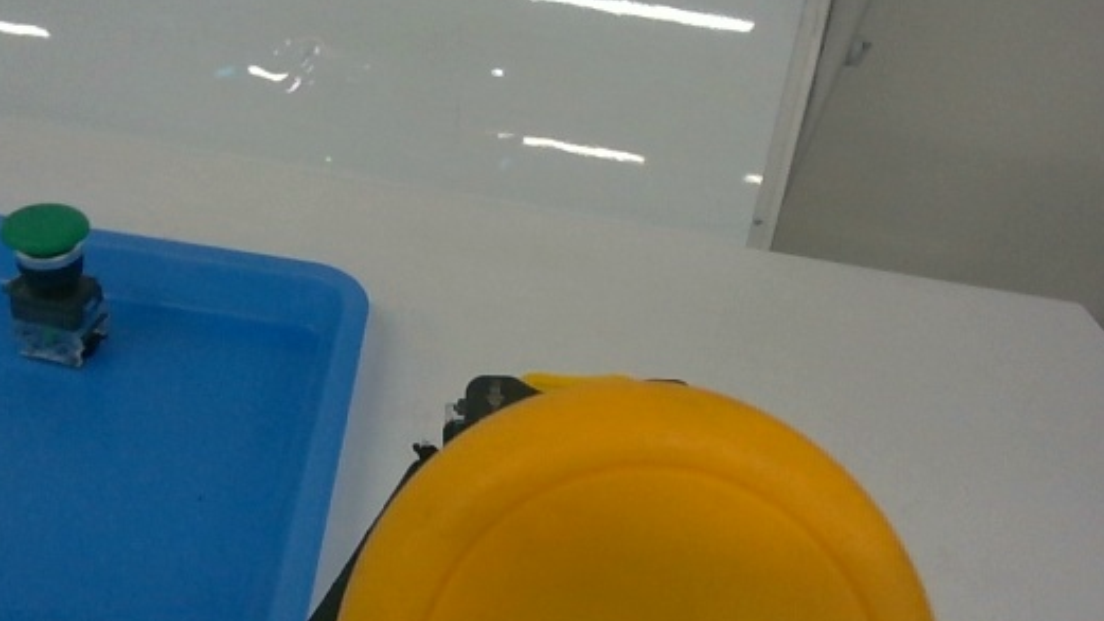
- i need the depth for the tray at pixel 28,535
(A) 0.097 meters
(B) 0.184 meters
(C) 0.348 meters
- C
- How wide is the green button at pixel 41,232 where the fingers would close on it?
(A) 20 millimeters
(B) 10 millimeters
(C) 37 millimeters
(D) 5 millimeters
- C
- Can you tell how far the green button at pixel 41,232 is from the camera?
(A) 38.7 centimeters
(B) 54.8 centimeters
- A
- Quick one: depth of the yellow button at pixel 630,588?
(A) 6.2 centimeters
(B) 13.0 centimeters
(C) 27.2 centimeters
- A
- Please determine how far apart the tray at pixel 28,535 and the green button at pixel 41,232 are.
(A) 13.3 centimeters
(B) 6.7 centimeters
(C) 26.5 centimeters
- A
